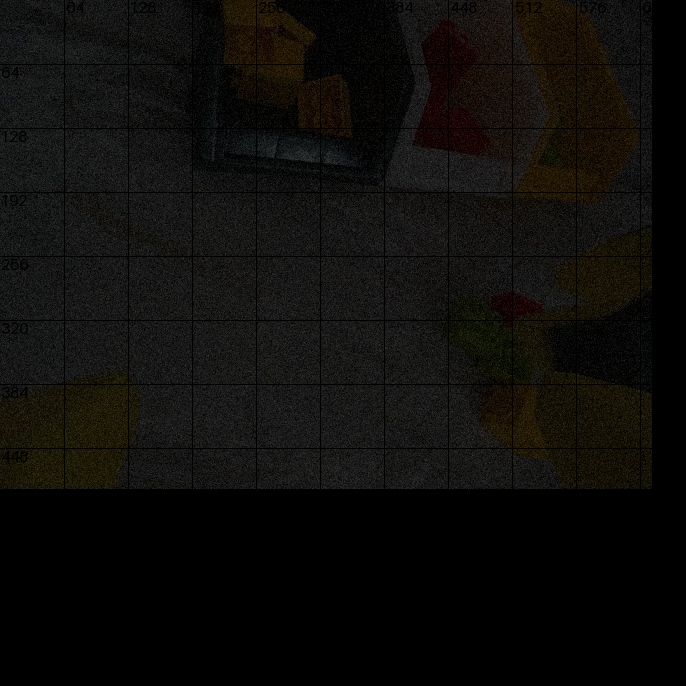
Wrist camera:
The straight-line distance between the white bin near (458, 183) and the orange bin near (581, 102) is eight inches.
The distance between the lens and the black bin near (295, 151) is nine inches.
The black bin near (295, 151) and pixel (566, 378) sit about seven inches from each other.
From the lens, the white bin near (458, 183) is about eleven inches away.
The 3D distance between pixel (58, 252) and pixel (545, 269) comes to fourteen inches.
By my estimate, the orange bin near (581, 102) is fifteen inches from the camera.
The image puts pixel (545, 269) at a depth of fourteen inches.
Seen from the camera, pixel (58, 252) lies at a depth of eight inches.
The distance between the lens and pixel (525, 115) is twelve inches.
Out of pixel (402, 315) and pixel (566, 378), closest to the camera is pixel (566, 378).
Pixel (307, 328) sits ten inches from the camera.
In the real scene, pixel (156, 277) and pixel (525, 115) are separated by eleven inches, point to point.
